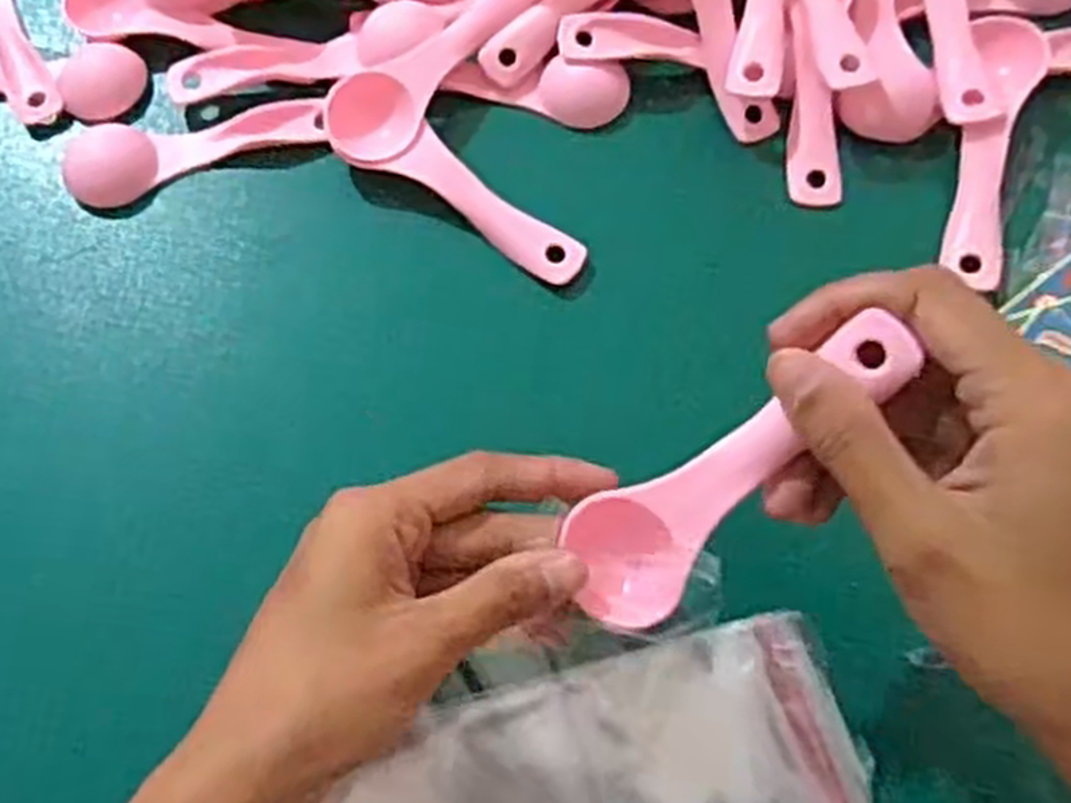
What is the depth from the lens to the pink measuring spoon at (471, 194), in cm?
40.3
